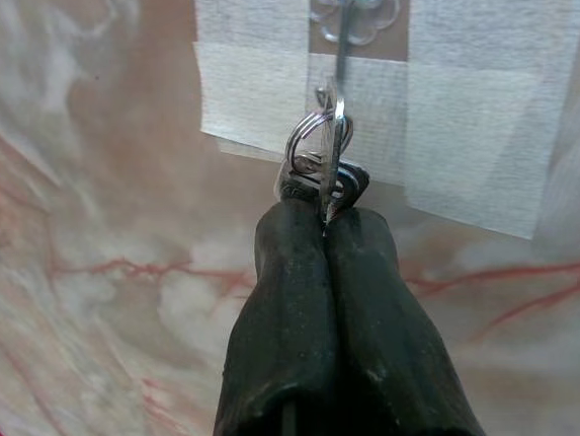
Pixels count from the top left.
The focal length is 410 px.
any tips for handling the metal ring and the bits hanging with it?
grip it firmly but gently, since the thin metal parts can swing or slip out.
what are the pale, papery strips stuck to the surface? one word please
tape
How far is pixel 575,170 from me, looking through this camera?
99 mm
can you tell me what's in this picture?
a dark two-fingered gripper is at a small silver ring with thin metal pieces, in front of a marbled surface with red veins and strips of pale tape.
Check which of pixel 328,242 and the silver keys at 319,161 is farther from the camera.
the silver keys at 319,161
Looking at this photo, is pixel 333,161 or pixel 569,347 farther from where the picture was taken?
pixel 569,347
